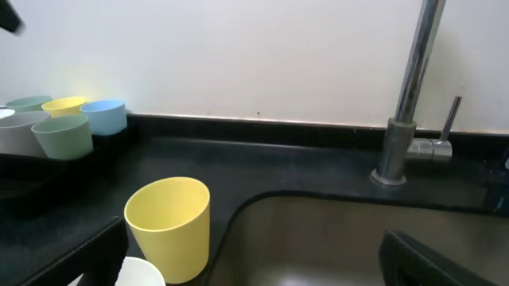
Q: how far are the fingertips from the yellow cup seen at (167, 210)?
20.1cm
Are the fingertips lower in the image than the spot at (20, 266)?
no
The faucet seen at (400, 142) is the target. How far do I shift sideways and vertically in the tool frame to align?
right by 19.3cm, then down by 8.8cm
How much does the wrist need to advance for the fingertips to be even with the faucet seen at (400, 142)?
24.0cm
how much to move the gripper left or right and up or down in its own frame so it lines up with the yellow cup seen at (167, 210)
left by 9.3cm, then down by 11.7cm
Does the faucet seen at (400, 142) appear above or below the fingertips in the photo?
above
